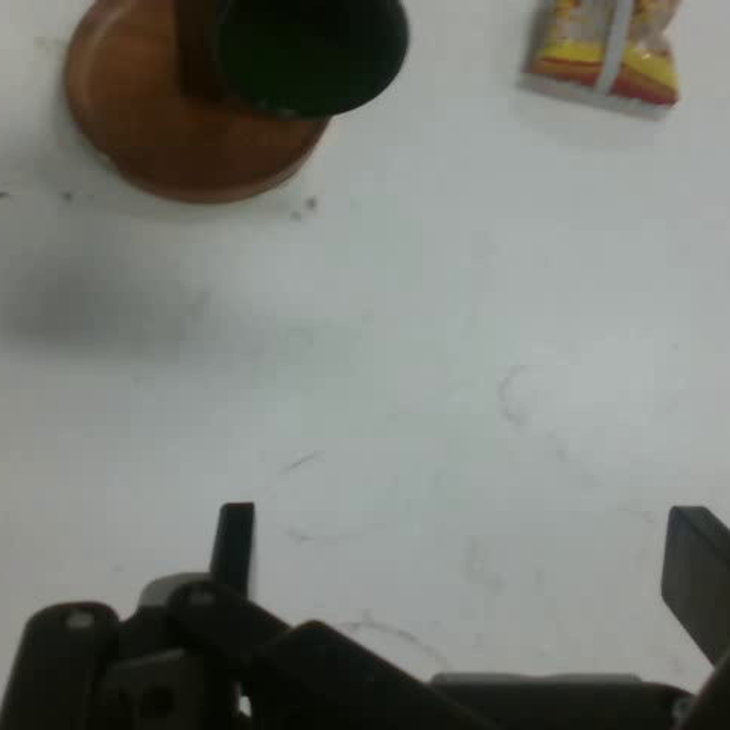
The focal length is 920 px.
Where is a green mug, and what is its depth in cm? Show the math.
Position in the image: (303, 52)
Edges: (218, 59), (405, 59)
Size in pixels = 405 − 218 = 187 px
Actual size ≈ 8.6 cm
Depth = focal length × actual size / size in pixels = 920 × 8.6 / 187 = 42.3 cm
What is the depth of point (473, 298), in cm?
49.0
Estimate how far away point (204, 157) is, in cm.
49.2
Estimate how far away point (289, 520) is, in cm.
44.9
